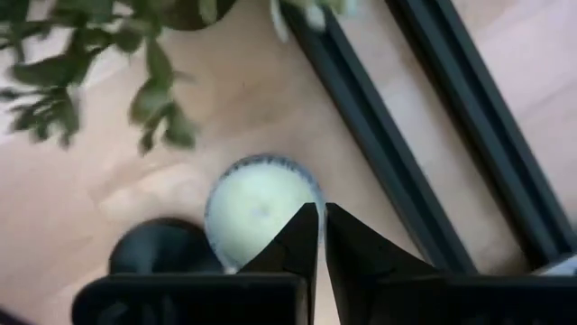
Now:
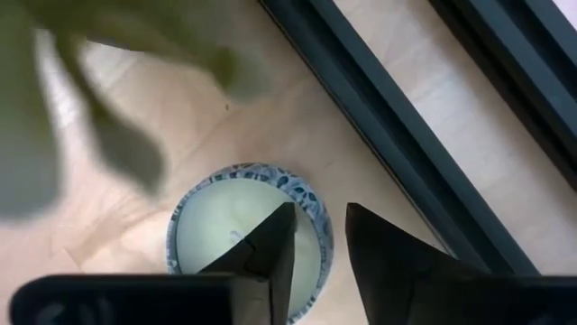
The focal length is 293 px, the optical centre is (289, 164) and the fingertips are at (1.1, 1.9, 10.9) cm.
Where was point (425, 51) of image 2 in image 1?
[396, 61]
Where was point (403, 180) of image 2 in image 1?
[374, 159]
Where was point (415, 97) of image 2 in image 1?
[386, 94]
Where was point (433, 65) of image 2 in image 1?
[399, 72]
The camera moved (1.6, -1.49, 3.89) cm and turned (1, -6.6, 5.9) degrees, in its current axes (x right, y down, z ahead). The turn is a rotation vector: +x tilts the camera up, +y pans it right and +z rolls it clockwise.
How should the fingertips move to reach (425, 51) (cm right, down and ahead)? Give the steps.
Match in image 1: (396, 61)
Lens distortion: small
Corrected for the turn = (396, 61) rotated by (-1, 6.6, -5.9) degrees = (424, 49)
Disparity in y = 49 - 51 = -2 px, too small to triangulate
Depth ≈ 10.8 cm
Right of the camera = (x - centre x) × depth / focal length = (425 - 289) × 10.8 / 293 = 5.0 cm
Down from the camera = (y - centre y) × depth / focal length = (51 - 164) × 10.8 / 293 = -4.2 cm
Offset = (right, down, depth) - fingertips = (5.0, -4.2, 10.8) - (1.1, 1.9, 10.9) = (3.9, -6.1, -0.1) cm
Would closing now pinch that exact spot? no
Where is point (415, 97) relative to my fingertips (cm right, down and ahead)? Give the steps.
Match in image 1: (386, 94)
Lens distortion: small, but the point shifts too little to triangulate reliably
Depth ≈ 10.9 cm
Right of the camera = (x - centre x) × depth / focal length = (415 - 289) × 10.9 / 293 = 4.7 cm
Down from the camera = (y - centre y) × depth / focal length = (97 - 164) × 10.9 / 293 = -2.5 cm
Offset = (right, down, depth) - fingertips = (4.7, -2.5, 10.9) - (1.1, 1.9, 10.9) = (3.6, -4.4, 0.0) cm
Would closing now pinch that exact spot? no
